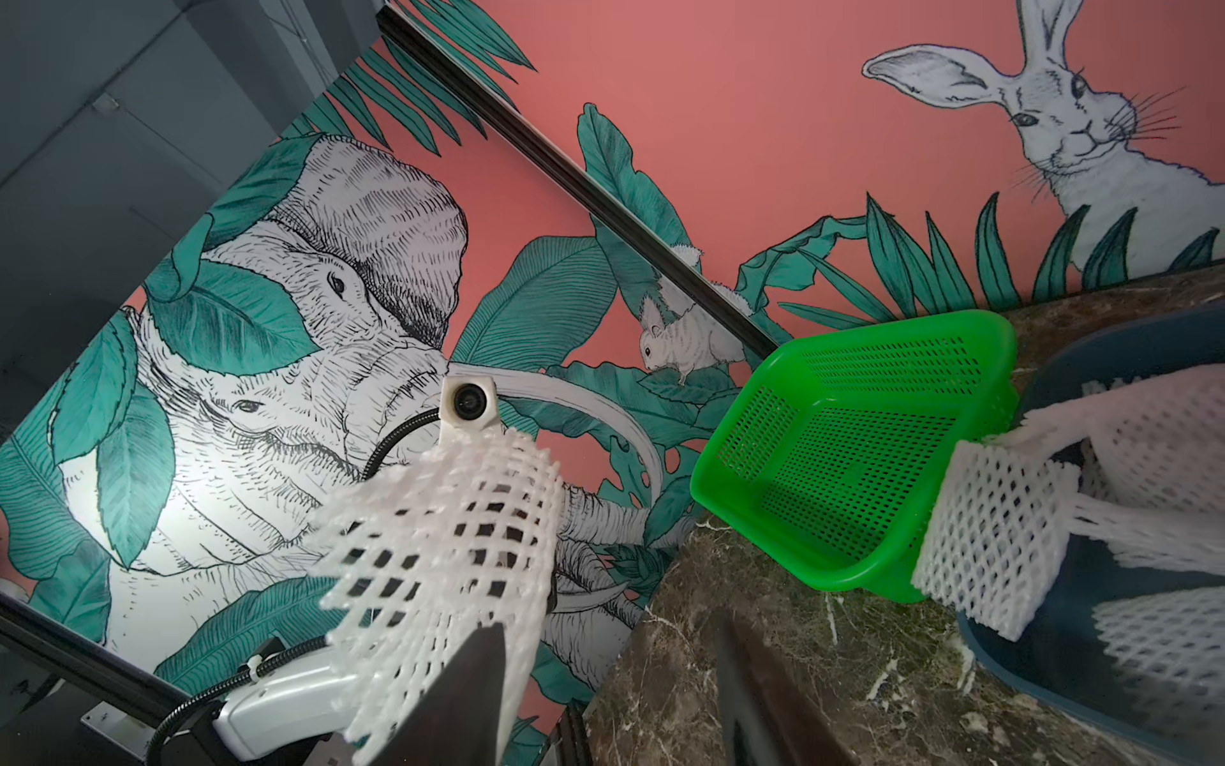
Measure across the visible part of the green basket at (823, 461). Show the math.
Actual size ≈ 26.2 cm
Edges: (789, 570), (916, 318)
Size in the image = √((916 - 789)² + (570 - 318)²) = 282 px
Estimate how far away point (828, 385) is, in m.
0.607
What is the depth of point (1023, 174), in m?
0.386
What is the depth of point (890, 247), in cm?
52.9
